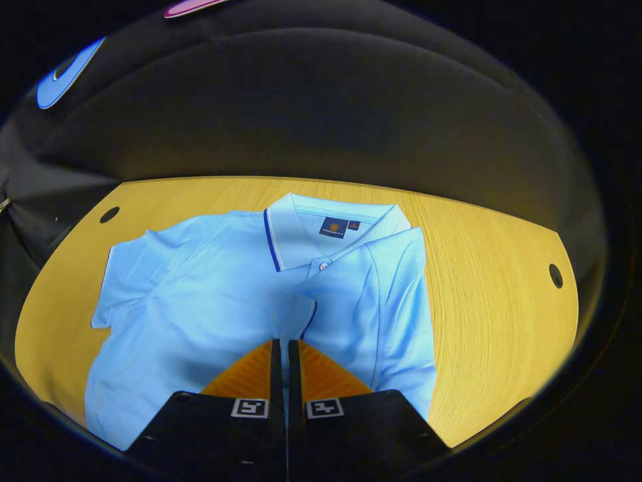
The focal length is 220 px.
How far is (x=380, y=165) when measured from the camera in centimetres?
26.9

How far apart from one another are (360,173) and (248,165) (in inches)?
6.61

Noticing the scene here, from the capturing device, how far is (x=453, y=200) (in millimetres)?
295

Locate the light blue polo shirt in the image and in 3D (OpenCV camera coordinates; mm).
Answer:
[201, 294], at (-111, 58, 172)

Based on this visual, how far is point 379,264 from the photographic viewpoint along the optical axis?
0.638 ft

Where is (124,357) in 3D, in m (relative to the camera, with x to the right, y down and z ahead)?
(-0.178, 0.127, 0.105)

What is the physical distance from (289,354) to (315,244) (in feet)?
0.444

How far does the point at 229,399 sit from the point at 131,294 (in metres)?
0.197

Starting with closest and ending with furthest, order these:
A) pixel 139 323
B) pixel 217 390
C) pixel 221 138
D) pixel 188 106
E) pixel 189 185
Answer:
pixel 217 390, pixel 139 323, pixel 188 106, pixel 221 138, pixel 189 185

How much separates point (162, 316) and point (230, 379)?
4.91 inches

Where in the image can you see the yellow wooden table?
(489, 294)

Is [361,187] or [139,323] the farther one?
[361,187]

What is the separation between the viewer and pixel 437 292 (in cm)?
17.9

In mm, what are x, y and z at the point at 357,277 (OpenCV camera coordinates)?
(33, 36, 186)

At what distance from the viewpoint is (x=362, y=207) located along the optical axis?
0.267 m

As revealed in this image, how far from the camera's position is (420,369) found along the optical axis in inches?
4.92

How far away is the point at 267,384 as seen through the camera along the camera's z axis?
78mm

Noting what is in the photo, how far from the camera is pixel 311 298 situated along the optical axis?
17.6 centimetres

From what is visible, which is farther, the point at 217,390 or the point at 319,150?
the point at 319,150
